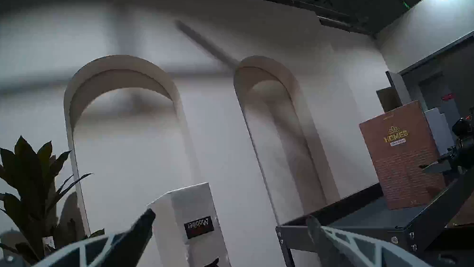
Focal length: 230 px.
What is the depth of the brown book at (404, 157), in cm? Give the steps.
Physical size ≈ 17.2 cm
Endpoints: (375, 168), (436, 146)
Apparent size = √((436 - 375)² + (168 - 146)²) = 65 px
Depth = focal length × physical size / apparent size = 230 × 17.2 / 65 = 60.9 cm
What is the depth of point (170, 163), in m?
1.772
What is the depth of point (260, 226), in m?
1.745
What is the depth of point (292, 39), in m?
2.493
